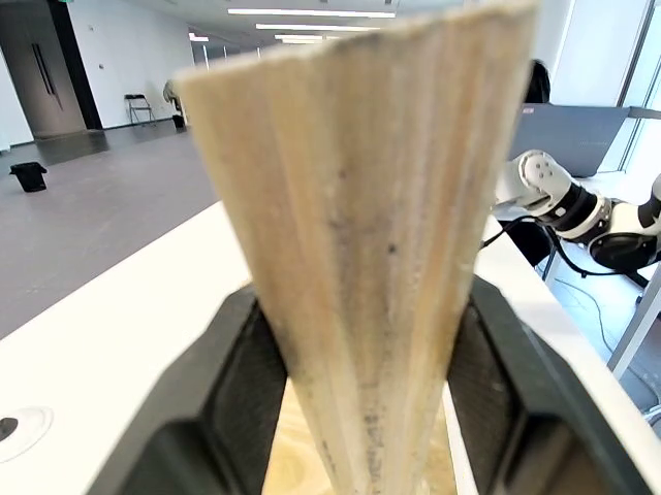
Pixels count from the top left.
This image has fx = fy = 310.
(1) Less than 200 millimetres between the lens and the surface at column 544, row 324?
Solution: No.
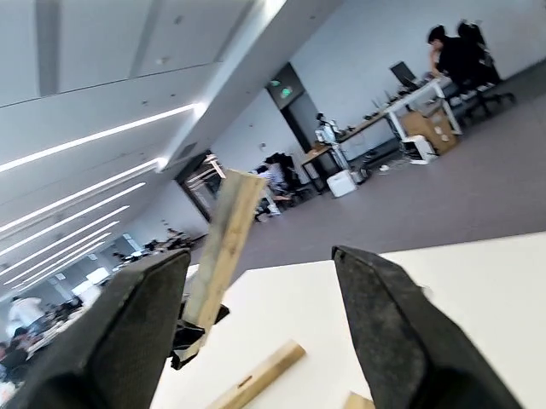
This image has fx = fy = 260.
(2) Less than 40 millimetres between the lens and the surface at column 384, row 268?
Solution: No.
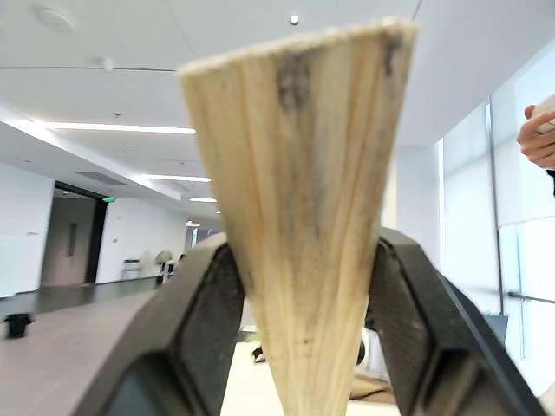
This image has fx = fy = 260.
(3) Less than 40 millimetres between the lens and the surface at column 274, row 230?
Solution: No.
